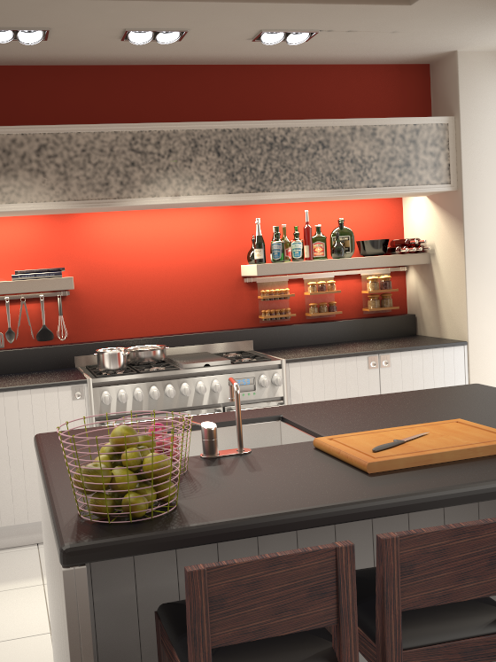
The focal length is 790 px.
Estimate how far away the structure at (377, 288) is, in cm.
612.6
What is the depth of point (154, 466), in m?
2.067
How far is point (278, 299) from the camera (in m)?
5.854
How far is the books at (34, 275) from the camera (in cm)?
535.5
